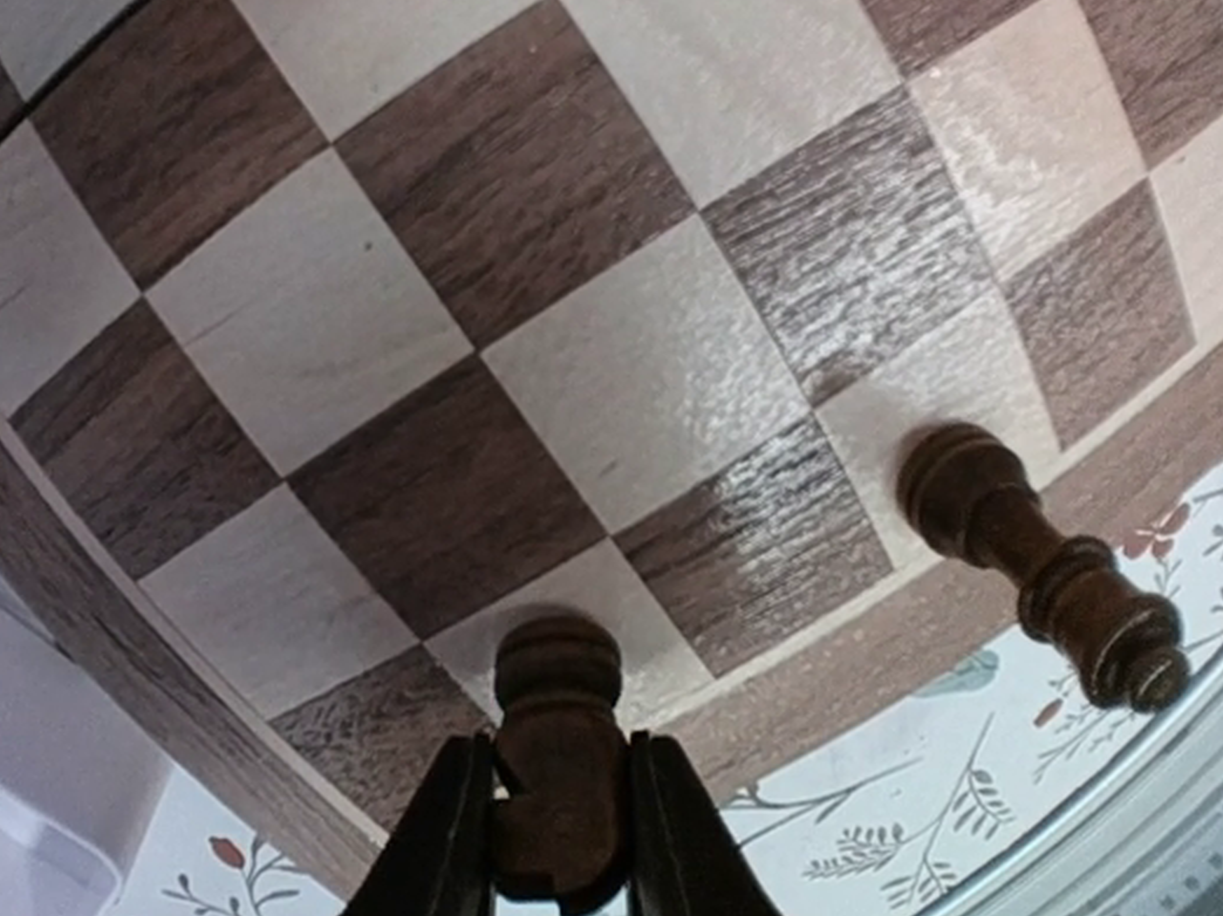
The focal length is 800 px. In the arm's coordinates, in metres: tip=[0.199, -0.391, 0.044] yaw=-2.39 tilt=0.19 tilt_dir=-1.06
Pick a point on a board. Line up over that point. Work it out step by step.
Board: pixel (518, 284)
Where the gripper would land: (560, 768)
Gap right in the picture ≈ -0.003 m
Gap up in the picture ≈ 0.059 m
Picture right, in the arm's axes = (cos(yaw), sin(yaw)) = (cos(-2.39), sin(-2.39)) = (-0.731, -0.683)
Picture up, in the arm's axes = (-sin(yaw), cos(yaw)) = (0.683, -0.731)
Move = gap right × picture right + gap up × picture up = -0.003 × (-0.731, -0.683) + 0.059 × (0.683, -0.731) = (0.042, -0.041) m
Target = tip + move = (0.199, -0.391) + (0.042, -0.041) = (0.241, -0.432) m
Length of the move = √(0.042² + (-0.041)²) = 0.059 m
Lined up before moving (within 0.02 m)? 0.059 ≥ 0.02, so no
